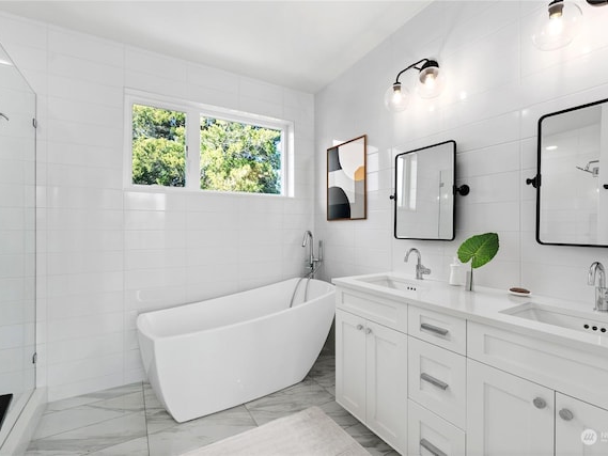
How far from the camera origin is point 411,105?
2149 mm

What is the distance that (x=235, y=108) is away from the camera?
117 inches

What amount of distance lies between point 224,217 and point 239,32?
1491 mm

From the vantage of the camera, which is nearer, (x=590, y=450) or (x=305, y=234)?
(x=590, y=450)

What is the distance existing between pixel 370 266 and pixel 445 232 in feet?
2.63

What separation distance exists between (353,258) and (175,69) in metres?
2.24

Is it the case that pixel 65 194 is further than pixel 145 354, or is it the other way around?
pixel 65 194

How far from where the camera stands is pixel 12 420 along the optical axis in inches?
69.6

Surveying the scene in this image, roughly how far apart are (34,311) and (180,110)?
73.6 inches

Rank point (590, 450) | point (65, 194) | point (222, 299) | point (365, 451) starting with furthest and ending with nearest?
point (222, 299) > point (65, 194) > point (365, 451) > point (590, 450)

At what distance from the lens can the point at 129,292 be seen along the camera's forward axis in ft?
8.27

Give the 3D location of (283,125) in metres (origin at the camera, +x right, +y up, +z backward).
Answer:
(-0.21, 1.09, -3.31)

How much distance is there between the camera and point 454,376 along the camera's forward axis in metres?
1.24

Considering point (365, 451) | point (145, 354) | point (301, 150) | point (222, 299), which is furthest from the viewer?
point (301, 150)

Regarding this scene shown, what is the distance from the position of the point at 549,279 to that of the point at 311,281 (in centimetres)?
196

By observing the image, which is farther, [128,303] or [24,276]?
[128,303]

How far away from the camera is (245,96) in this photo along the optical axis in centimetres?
302

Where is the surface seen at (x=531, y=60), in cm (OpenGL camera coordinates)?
(113, 83, -148)

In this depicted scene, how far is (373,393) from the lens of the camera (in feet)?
5.53

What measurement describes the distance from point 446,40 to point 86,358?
3.33 metres

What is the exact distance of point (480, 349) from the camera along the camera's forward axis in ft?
3.77

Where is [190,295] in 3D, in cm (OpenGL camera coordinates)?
(-98, -58, -275)

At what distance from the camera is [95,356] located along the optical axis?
2408mm
